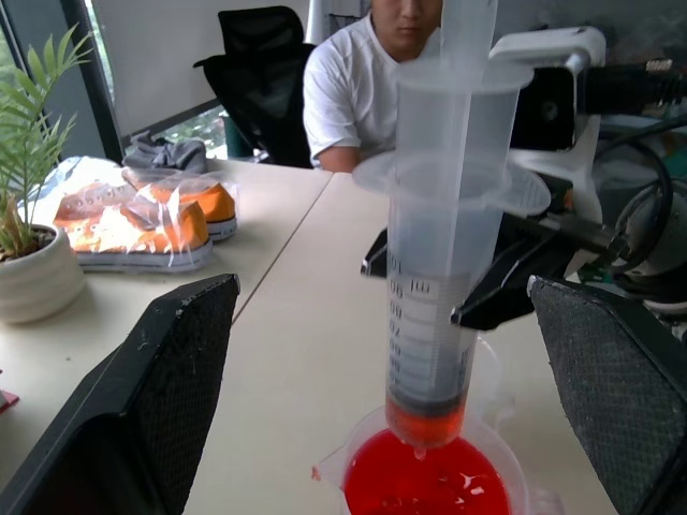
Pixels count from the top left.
<question>Would you say the spot at pixel <476, 129> or the spot at pixel <333, 121> is farther from the camera? Reply in plain English.</question>
<answer>Between the spot at pixel <476, 129> and the spot at pixel <333, 121>, the one lying at greater depth is the spot at pixel <333, 121>.</answer>
<question>I'd like to know the distance between the spot at pixel <143, 407> and the spot at pixel <130, 344>. Reply in plain English.</question>
<answer>A straight line from the spot at pixel <143, 407> to the spot at pixel <130, 344> would be 1.2 centimeters long.</answer>
<question>Which lies at a shorter distance from the camera: the spot at pixel <143, 407> or the spot at pixel <272, 270>? Reply in plain English.</question>
<answer>Comparing the spot at pixel <143, 407> with the spot at pixel <272, 270>, the nearer to the camera is the spot at pixel <143, 407>.</answer>
<question>distance from the spot at pixel <115, 118> to the spot at pixel <476, 129>? Reply in plain English.</question>
<answer>A straight line from the spot at pixel <115, 118> to the spot at pixel <476, 129> would be 109.1 centimeters long.</answer>
